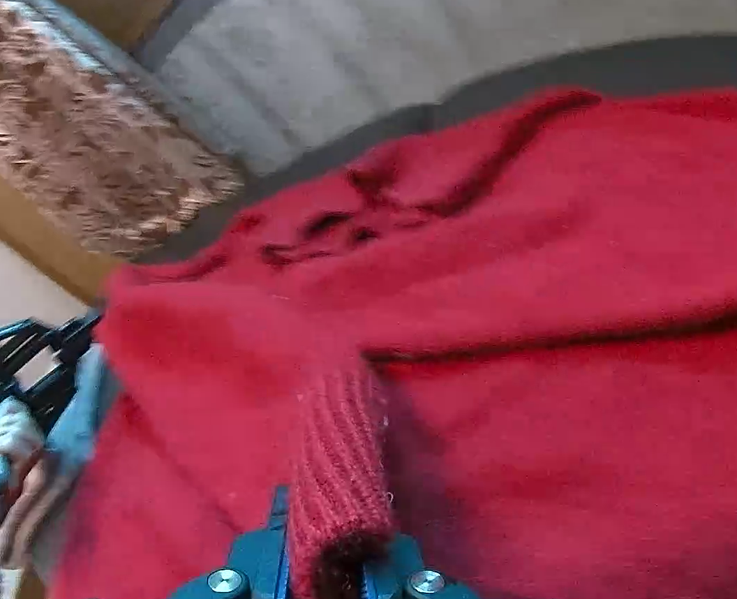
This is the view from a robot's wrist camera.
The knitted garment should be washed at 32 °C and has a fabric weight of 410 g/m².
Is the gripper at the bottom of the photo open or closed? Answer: Closed on the ribbed cuff
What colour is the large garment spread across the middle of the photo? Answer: Red
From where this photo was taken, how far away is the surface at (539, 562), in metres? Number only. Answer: 0.10
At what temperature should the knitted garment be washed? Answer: The knitted garment should be washed at 32 °C.
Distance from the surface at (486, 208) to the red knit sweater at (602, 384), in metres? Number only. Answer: 0.11
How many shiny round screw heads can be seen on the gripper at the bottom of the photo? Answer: Two
